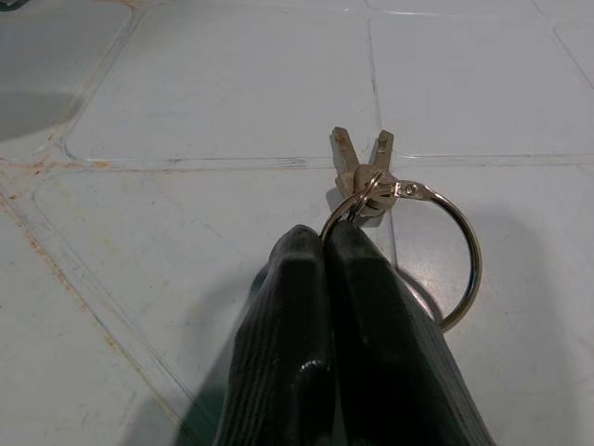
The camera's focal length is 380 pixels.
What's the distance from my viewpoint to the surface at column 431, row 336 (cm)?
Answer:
Approximately 7 centimeters.
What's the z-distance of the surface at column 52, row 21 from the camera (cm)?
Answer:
Looks like 16 centimeters.
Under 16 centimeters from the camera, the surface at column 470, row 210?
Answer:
yes
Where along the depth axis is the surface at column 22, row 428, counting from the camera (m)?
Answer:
I'd estimate 0.08 meters.
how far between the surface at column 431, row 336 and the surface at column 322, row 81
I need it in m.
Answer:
I get 0.12 meters.
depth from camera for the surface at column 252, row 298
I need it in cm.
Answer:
Close to 10 centimeters.
